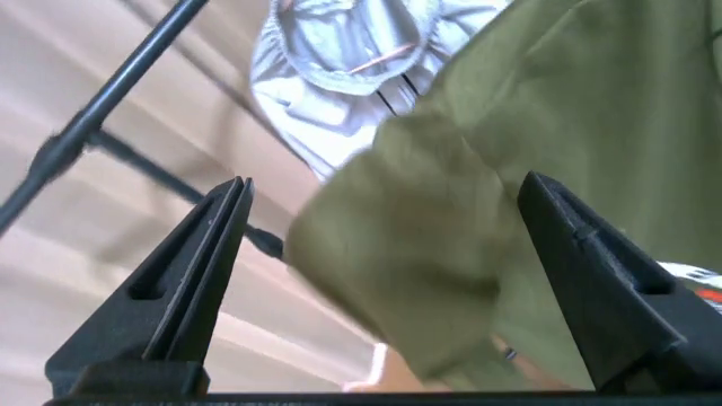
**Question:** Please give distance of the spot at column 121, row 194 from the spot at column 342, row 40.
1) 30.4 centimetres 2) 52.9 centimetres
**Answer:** 2) 52.9 centimetres

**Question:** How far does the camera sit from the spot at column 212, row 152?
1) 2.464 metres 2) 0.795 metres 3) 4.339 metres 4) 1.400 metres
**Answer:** 2) 0.795 metres

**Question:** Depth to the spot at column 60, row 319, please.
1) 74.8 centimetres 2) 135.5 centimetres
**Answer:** 1) 74.8 centimetres

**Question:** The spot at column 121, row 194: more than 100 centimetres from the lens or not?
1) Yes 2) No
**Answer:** 2) No

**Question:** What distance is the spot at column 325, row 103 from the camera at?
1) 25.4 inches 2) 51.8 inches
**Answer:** 1) 25.4 inches

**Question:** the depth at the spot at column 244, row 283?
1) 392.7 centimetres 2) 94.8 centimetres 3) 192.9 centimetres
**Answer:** 2) 94.8 centimetres

